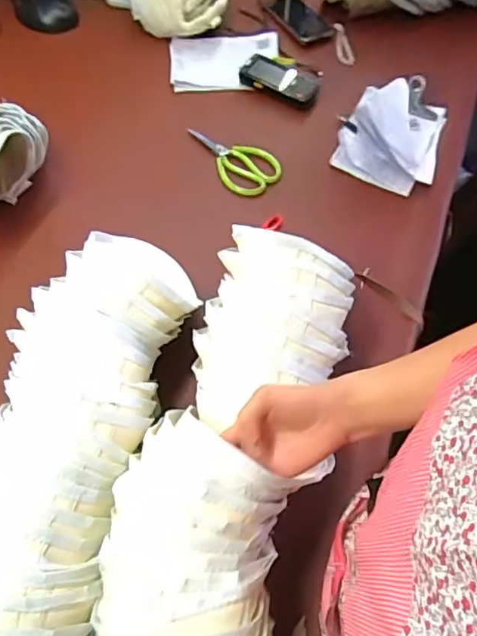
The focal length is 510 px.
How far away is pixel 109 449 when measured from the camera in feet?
1.71

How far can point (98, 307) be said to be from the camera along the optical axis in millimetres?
592

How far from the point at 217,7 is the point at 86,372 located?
0.82m

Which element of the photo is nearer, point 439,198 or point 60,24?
point 439,198

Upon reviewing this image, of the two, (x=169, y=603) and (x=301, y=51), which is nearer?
(x=169, y=603)

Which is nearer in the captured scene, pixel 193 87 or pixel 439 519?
pixel 439 519

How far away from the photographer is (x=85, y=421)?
508 mm

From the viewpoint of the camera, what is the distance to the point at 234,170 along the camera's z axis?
93.2 cm

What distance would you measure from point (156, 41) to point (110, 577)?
98.8cm

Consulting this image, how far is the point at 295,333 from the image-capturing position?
1.995 ft

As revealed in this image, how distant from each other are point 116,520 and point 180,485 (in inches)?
3.25

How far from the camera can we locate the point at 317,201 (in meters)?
0.95

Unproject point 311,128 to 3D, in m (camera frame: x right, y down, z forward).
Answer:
(0.124, -0.330, 1.011)

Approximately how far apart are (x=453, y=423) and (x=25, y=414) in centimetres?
40.5

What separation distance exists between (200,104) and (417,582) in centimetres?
93.0

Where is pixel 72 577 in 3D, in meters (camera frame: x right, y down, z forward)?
(-0.160, 0.251, 0.449)

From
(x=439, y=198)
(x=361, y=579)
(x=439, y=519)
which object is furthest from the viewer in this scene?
(x=439, y=198)

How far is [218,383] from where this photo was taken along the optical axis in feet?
1.88

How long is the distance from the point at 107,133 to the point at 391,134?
1.676 ft

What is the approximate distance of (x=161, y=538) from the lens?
1.475 feet

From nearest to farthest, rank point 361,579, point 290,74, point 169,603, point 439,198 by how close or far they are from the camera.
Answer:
point 361,579 → point 169,603 → point 439,198 → point 290,74

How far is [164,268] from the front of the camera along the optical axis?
76.1cm

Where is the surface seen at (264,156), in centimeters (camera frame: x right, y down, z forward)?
(3.8, -26.8, 94.7)
